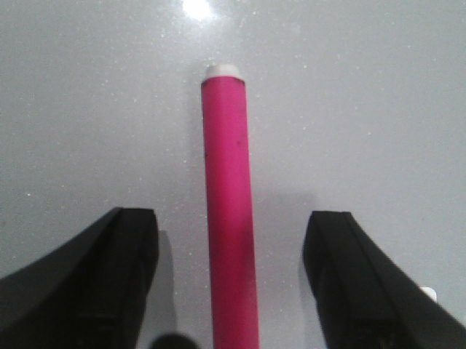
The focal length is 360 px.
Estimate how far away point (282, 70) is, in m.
0.137
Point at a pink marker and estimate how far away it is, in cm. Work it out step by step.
Pixel: (235, 319)
Opposite edges: (208, 208), (251, 206)
Size in the image = √((251 − 208)² + (208 − 206)²) = 43 px
Physical size ≈ 1.5 cm
Depth = focal length × physical size / size in the image = 360 × 1.5 / 43 = 12.6 cm
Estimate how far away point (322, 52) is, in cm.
13.8
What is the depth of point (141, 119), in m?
0.135
